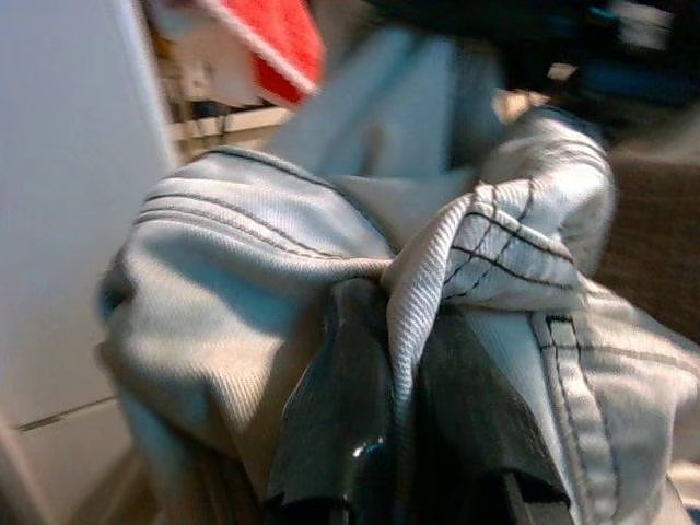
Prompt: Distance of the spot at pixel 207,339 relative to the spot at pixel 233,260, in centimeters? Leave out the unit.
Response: 1.8

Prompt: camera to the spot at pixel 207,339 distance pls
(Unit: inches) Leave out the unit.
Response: 3.5

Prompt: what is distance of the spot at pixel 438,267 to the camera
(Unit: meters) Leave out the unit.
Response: 0.072

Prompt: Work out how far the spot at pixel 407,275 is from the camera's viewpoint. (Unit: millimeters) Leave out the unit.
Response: 74

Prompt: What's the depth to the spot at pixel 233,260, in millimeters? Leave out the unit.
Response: 99

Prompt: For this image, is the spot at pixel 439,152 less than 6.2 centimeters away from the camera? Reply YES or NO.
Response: NO

